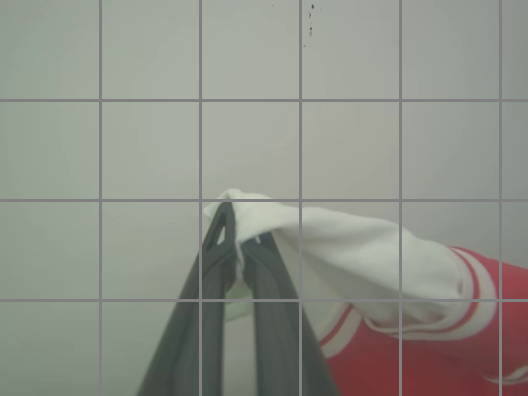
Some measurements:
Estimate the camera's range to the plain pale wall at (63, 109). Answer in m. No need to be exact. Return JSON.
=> {"value_m": 0.30}
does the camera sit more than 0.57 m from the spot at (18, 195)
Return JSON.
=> {"value": false}
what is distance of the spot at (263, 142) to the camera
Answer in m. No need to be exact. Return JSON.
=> {"value_m": 0.37}
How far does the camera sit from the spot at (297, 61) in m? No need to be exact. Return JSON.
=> {"value_m": 0.36}
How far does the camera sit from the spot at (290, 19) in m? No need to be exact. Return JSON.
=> {"value_m": 0.34}
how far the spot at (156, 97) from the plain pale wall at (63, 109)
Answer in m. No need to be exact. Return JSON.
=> {"value_m": 0.11}
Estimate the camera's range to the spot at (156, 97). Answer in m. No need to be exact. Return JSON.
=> {"value_m": 0.32}
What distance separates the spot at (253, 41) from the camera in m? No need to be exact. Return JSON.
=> {"value_m": 0.34}
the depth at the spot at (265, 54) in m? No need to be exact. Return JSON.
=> {"value_m": 0.34}
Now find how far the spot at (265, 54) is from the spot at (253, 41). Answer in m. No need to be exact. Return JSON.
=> {"value_m": 0.02}
